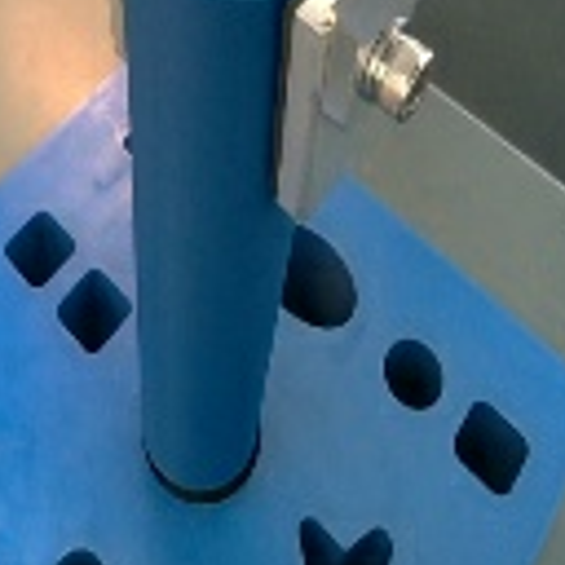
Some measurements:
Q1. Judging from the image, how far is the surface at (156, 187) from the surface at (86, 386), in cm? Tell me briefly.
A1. Approximately 13.1 cm.

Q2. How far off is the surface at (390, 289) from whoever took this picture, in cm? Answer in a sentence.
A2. The depth is 28.9 cm.

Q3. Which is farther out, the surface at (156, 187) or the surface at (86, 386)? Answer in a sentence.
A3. The surface at (86, 386), it's more distant.

